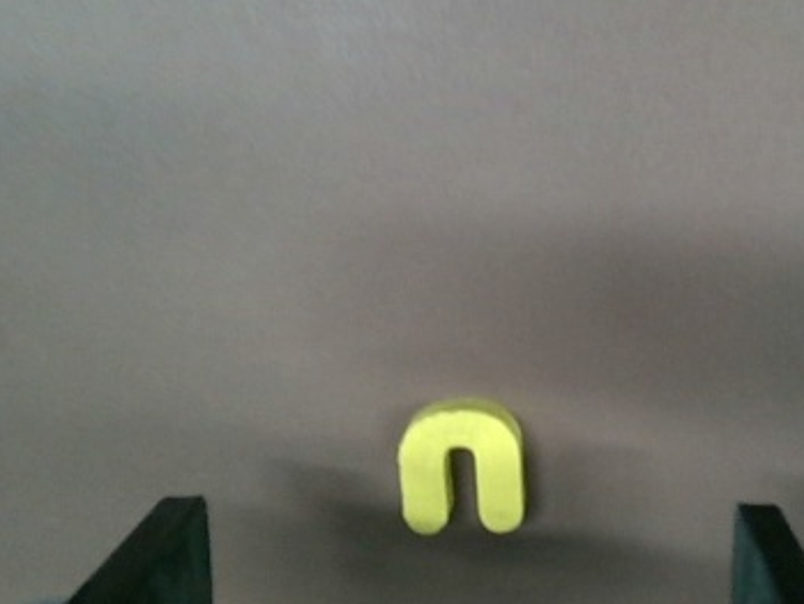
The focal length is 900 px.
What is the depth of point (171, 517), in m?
0.140
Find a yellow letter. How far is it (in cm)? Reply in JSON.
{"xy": [478, 427], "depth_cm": 17.0}
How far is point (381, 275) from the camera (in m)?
0.173
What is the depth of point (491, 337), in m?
0.173
